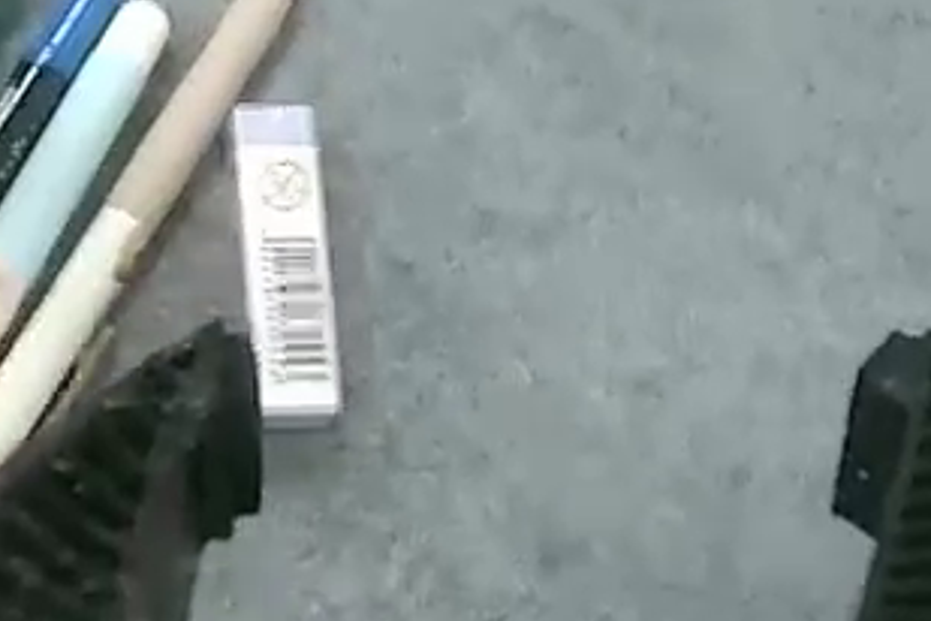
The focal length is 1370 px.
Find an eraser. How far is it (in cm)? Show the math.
Pixel: (284, 266)
Endpoints: (272, 104), (301, 425)
Apparent size = sqrt((301 - 272)^2 + (425 - 104)^2) = 322 px
Physical size: about 6.1 cm
Distance from the camera = focal length * physical size / apparent size = 1370 * 6.1 / 322 = 26.0 cm
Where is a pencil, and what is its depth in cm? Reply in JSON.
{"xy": [173, 155], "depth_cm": 26.1}
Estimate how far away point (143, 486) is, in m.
0.110
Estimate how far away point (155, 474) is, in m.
0.111
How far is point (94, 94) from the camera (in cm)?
25.7
